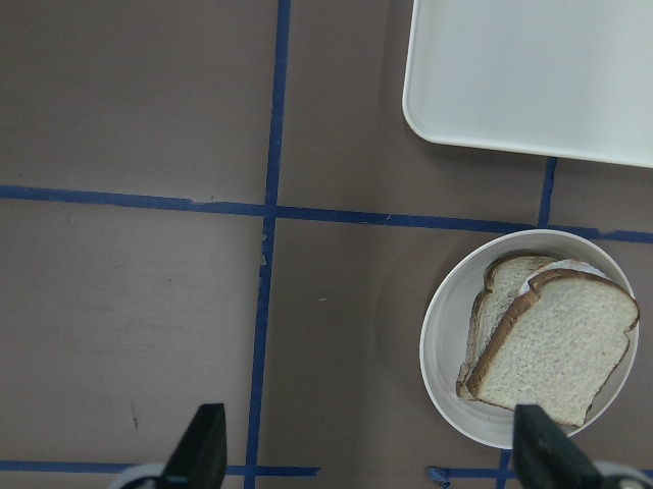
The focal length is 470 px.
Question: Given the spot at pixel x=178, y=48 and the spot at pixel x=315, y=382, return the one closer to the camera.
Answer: the spot at pixel x=178, y=48

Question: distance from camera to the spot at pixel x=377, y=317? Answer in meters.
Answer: 0.422 m

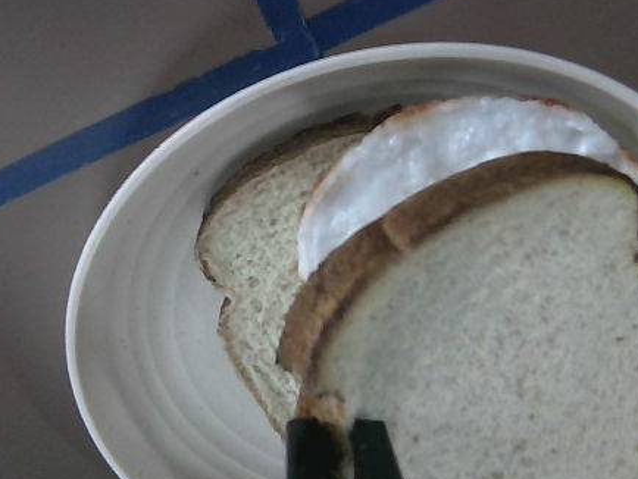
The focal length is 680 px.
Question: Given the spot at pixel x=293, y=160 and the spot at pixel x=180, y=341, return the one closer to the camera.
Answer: the spot at pixel x=293, y=160

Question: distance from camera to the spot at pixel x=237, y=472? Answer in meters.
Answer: 0.249 m

